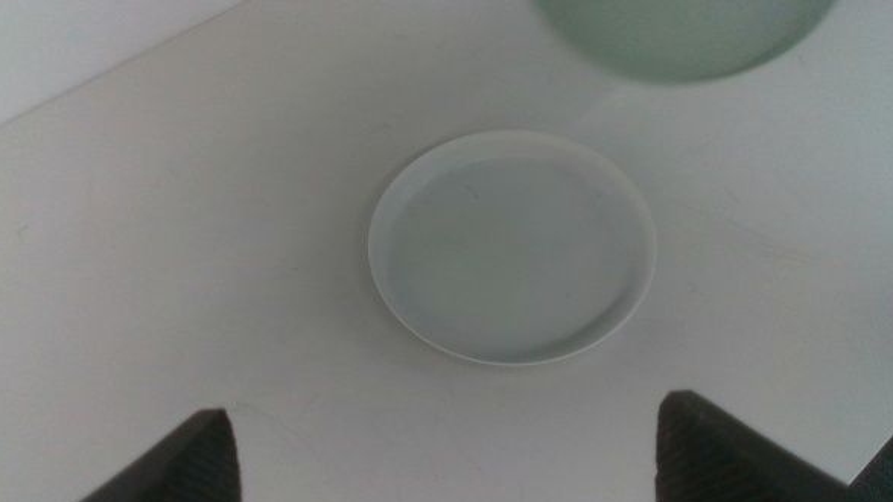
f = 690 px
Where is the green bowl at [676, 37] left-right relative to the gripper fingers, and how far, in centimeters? 13.2 cm to the right.
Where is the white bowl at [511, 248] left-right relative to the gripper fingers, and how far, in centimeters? 5.1 cm to the right.
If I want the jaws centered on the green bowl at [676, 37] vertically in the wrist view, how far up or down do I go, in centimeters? 5.8 cm up.
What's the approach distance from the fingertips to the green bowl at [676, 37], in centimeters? 30.5 cm.
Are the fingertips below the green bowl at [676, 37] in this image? Yes.
